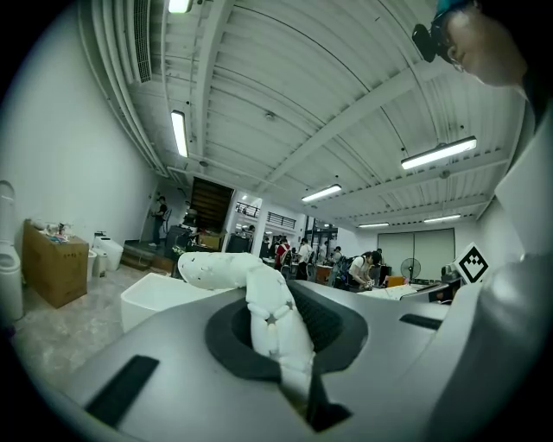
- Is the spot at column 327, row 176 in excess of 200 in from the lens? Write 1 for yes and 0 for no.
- 0
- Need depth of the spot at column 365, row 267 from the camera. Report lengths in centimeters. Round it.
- 187 cm.
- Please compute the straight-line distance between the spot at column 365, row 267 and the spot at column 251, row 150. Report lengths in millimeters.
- 2935 mm.
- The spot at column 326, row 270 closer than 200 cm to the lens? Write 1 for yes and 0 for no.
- 0
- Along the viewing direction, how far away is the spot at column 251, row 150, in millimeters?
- 2351 mm.
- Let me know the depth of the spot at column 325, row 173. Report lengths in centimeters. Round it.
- 263 cm.
